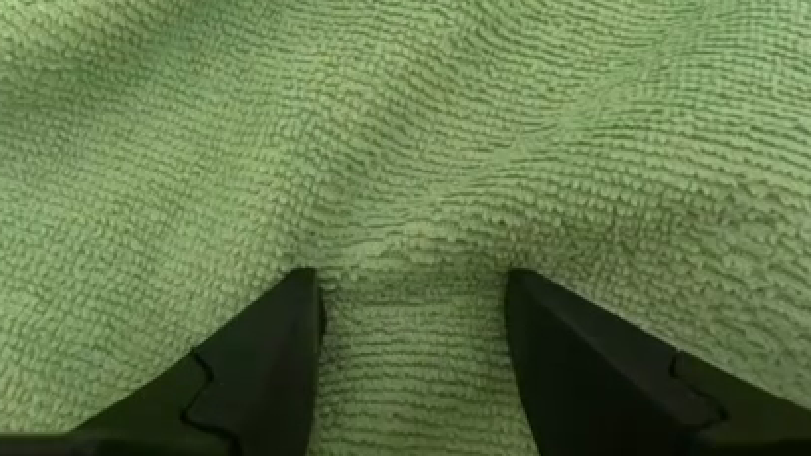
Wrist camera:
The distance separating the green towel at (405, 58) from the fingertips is 4.2 cm.
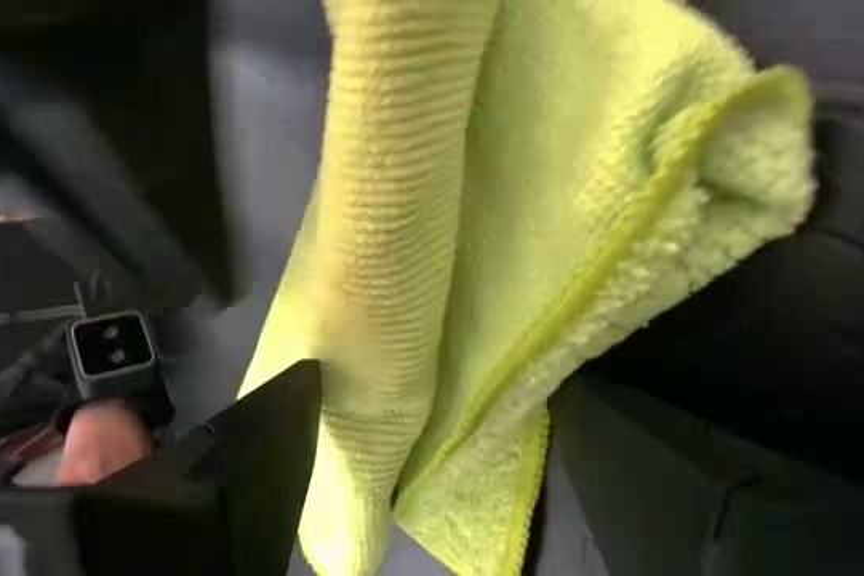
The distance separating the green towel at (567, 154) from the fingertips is 5.1 cm.
